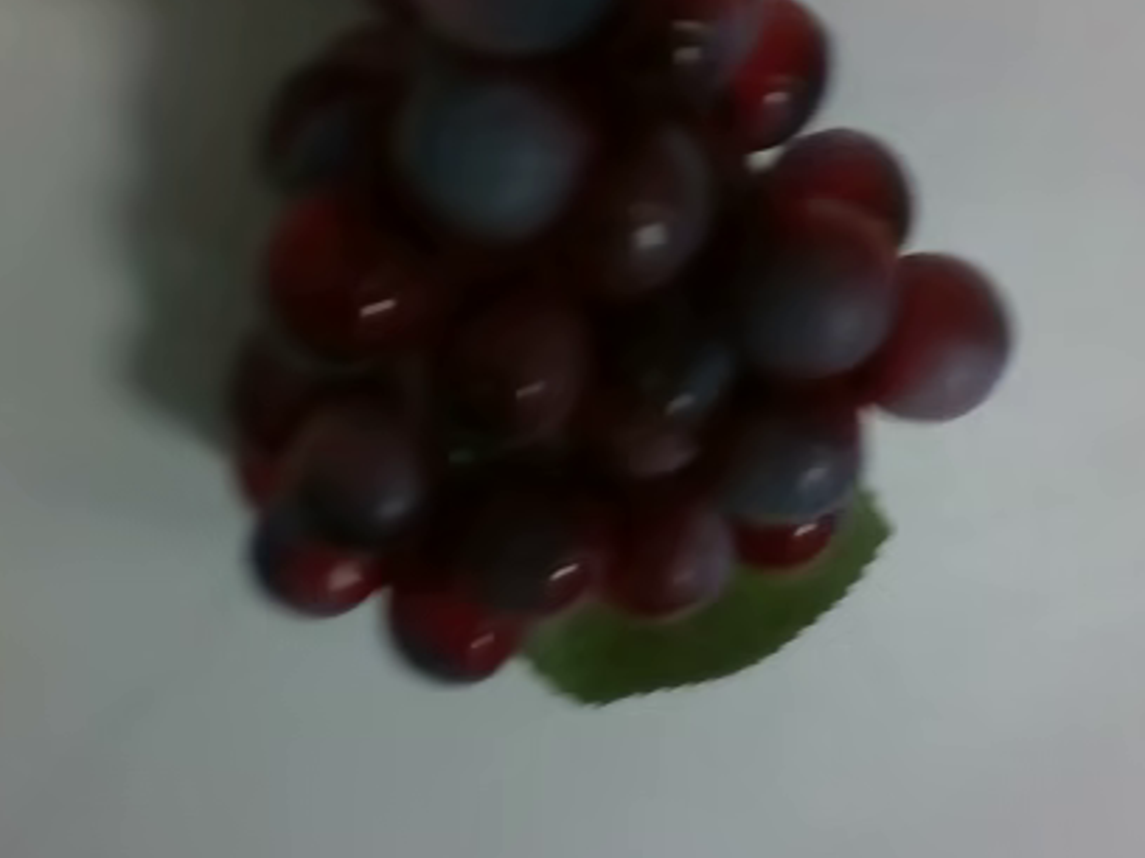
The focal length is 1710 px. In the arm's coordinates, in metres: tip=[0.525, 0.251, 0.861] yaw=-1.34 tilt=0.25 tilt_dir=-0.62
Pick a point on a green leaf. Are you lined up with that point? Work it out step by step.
Green leaf: at (717, 629)
Going straight down, the gripper lands at: (347, 410)
Gap right in the picture ≈ 0.053 m
Gap up in the picture ≈ -0.043 m
Picture right, in the arm's axes = (cos(yaw), sin(yaw)) = (cos(-1.34), sin(-1.34)) = (0.229, -0.973)
Picture up, in the arm's axes = (-sin(yaw), cos(yaw)) = (0.973, 0.229)
Move = gap right × picture right + gap up × picture up = 0.053 × (0.229, -0.973) + (-0.043) × (0.973, 0.229) = (-0.030, -0.061) m
Goal = tip + move = (0.525, 0.251) + (-0.030, -0.061) = (0.495, 0.190) m
Distance to move = √((-0.030)² + (-0.061)²) = 0.068 m
Lined up (within 0.02 m)? 0.068 ≥ 0.02, so no
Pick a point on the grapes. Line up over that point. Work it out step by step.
Grapes: at (562, 222)
Going straight down, the gripper lands at: (347, 410)
Gap right in the picture ≈ 0.020 m
Gap up in the picture ≈ 0.025 m
Picture right, in the arm's axes = (cos(yaw), sin(yaw)) = (cos(-1.34), sin(-1.34)) = (0.229, -0.973)
Picture up, in the arm's axes = (-sin(yaw), cos(yaw)) = (0.973, 0.229)
Move = gap right × picture right + gap up × picture up = 0.020 × (0.229, -0.973) + 0.025 × (0.973, 0.229) = (0.029, -0.014) m
Goal = tip + move = (0.525, 0.251) + (0.029, -0.014) = (0.554, 0.237) m
Distance to move = √(0.029² + (-0.014)²) = 0.032 m
Lined up before moving (within 0.02 m)? 0.032 ≥ 0.02, so no
